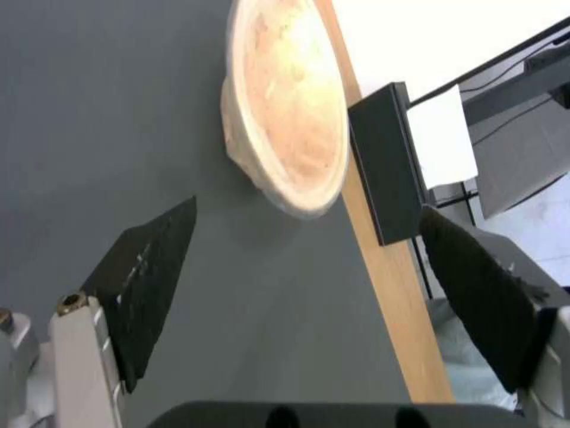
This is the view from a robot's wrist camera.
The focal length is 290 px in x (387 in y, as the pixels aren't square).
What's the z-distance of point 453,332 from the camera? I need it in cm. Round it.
116 cm
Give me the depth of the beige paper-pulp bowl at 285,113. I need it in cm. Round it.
30 cm
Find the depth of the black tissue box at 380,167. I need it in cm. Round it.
50 cm
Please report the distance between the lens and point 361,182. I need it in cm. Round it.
52 cm
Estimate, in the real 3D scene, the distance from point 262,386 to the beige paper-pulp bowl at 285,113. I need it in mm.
196 mm
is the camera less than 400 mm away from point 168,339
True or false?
true
